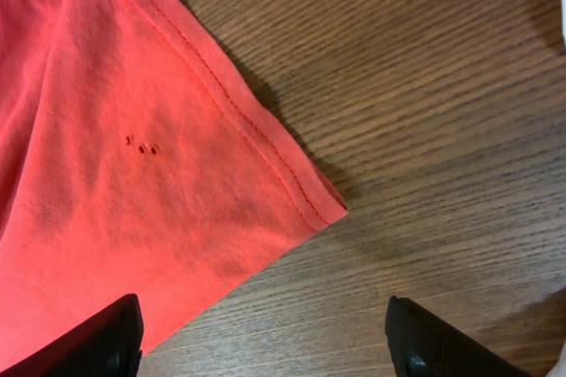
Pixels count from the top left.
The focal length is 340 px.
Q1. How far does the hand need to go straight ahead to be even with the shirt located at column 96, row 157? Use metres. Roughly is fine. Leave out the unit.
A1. 0.08

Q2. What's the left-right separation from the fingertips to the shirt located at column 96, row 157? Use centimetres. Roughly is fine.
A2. left: 8

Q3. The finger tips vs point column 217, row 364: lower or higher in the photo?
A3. higher

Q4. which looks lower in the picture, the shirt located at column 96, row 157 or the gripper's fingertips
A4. the gripper's fingertips

